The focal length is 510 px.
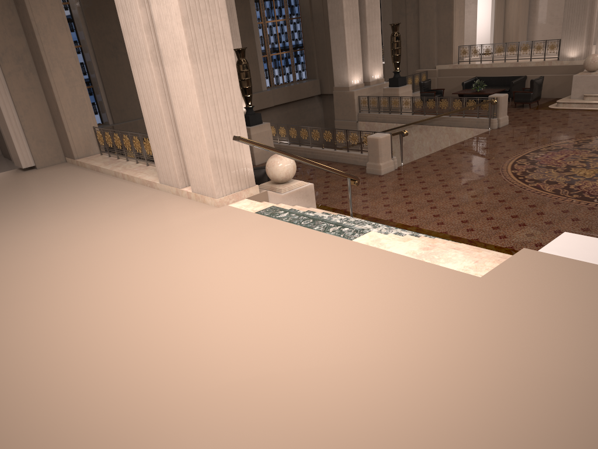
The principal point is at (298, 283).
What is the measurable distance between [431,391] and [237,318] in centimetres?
183

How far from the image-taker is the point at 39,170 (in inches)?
449

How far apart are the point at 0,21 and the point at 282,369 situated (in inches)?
421

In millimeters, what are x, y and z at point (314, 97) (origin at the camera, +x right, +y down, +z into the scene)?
(757, -9079, 25184)

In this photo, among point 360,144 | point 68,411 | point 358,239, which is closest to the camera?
point 68,411

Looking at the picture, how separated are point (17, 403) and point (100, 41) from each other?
57.7 ft

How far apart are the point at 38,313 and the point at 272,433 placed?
3.08m

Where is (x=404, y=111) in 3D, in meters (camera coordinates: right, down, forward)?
(3.27, -5.29, 15.87)

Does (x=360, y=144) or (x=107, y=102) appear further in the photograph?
(x=107, y=102)

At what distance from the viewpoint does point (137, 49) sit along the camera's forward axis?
737 centimetres

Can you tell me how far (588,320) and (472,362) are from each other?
3.32ft

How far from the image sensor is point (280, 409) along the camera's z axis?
332 cm

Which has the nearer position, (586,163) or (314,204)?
(314,204)

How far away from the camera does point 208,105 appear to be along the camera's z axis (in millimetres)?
6825

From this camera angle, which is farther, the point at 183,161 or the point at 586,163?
the point at 586,163

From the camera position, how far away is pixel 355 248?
215 inches

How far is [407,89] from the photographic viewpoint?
16619 mm

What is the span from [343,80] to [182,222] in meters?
12.2

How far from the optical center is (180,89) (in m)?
6.90

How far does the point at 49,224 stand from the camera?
761 cm

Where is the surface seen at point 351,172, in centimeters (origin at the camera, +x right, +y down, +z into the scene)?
(119, -254, 1175)

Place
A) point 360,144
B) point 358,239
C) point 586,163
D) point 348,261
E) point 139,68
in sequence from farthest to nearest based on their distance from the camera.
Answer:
point 360,144 → point 586,163 → point 139,68 → point 358,239 → point 348,261

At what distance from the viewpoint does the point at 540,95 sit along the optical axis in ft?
51.6
